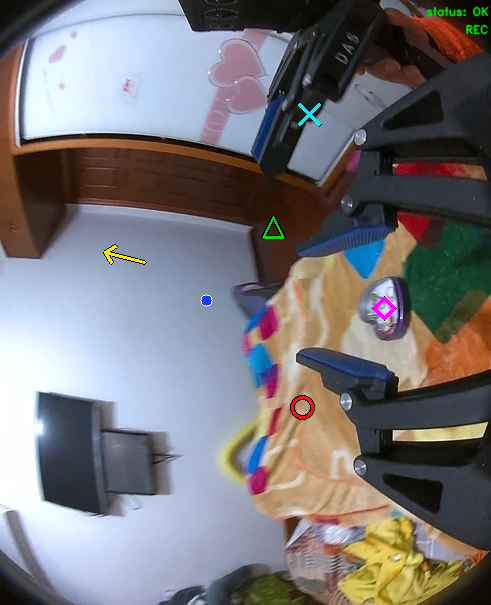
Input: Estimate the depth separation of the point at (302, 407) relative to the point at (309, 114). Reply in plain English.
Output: Close to 0.43 m.
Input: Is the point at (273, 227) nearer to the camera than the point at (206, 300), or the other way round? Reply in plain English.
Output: It's the point at (206, 300).
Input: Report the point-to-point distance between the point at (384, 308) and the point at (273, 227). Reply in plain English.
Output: 1.88 m
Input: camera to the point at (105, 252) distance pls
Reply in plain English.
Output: It's about 1.65 m away.
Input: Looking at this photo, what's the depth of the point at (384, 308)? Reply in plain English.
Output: The depth is 0.33 m.
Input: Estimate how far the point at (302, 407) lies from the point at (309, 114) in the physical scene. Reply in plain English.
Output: Straight line: 0.57 m.
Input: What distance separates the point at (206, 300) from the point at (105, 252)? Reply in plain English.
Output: Around 0.96 m, point to point.
